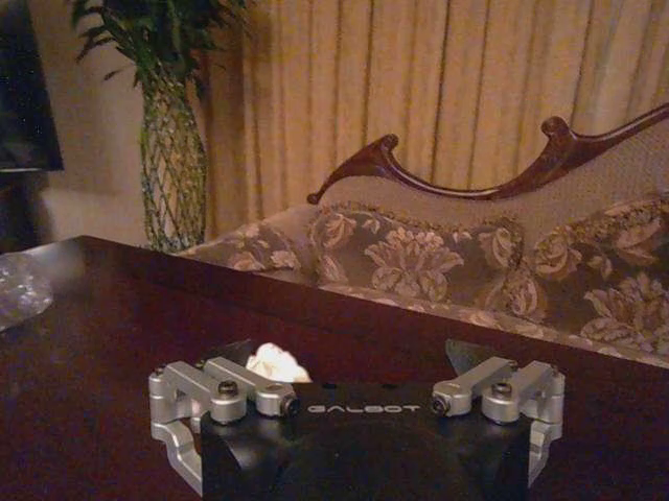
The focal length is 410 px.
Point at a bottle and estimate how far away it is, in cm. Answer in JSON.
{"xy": [26, 294], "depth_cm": 37.6}
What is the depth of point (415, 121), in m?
2.007
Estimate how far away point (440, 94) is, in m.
1.916
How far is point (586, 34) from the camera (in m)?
1.597
